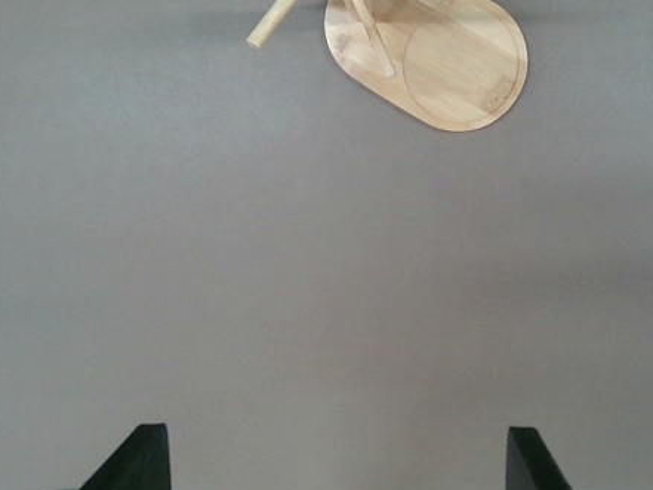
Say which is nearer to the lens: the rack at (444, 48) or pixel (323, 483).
rack at (444, 48)
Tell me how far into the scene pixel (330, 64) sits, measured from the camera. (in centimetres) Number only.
60.9
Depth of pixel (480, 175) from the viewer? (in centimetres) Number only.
61.1
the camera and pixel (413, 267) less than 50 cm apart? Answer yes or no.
no
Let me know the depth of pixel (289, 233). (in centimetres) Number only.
64.9
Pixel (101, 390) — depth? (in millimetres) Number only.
713
